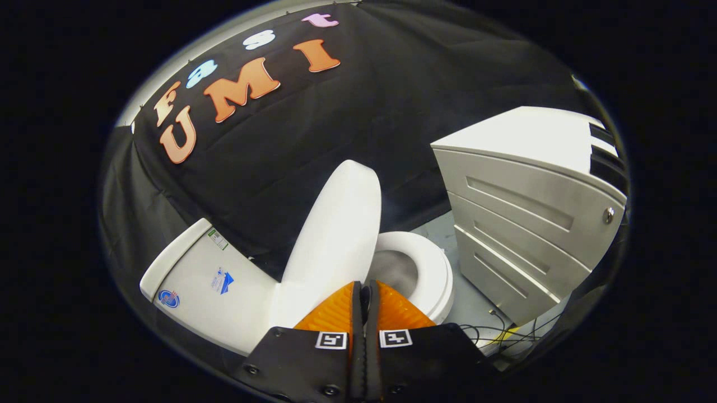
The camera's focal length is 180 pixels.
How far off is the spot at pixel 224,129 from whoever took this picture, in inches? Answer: 27.6 inches
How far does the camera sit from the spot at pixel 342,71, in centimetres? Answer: 72.9 centimetres
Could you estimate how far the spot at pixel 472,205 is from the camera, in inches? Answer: 14.1 inches
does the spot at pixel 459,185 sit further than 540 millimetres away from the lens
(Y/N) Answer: N
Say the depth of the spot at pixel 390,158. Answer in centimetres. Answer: 105.6 centimetres
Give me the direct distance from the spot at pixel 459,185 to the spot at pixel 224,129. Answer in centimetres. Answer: 115.8 centimetres
